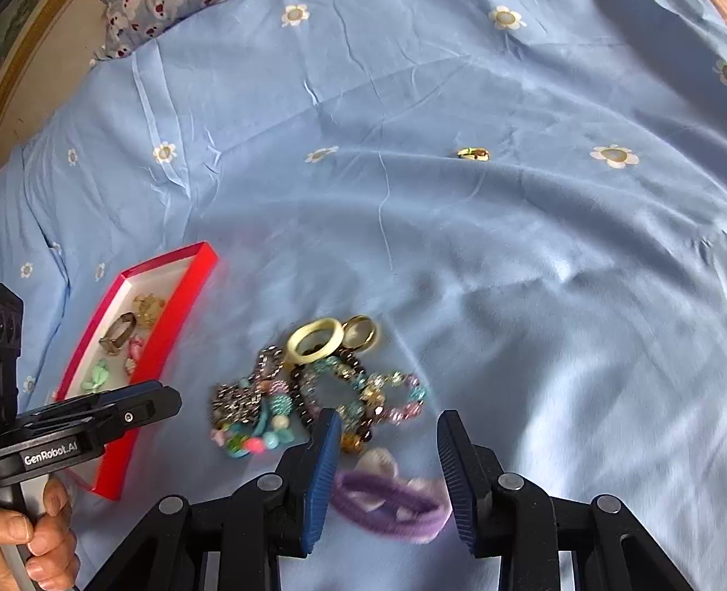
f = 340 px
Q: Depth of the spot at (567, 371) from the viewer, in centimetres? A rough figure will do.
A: Roughly 13 centimetres.
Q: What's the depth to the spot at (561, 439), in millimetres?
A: I'd estimate 108 millimetres.
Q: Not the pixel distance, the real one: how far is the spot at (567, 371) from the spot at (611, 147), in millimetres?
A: Roughly 244 millimetres.
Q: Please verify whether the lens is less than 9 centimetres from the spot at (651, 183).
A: No
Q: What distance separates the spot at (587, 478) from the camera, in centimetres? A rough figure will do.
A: 9 centimetres, roughly.
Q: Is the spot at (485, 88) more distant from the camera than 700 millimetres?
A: No
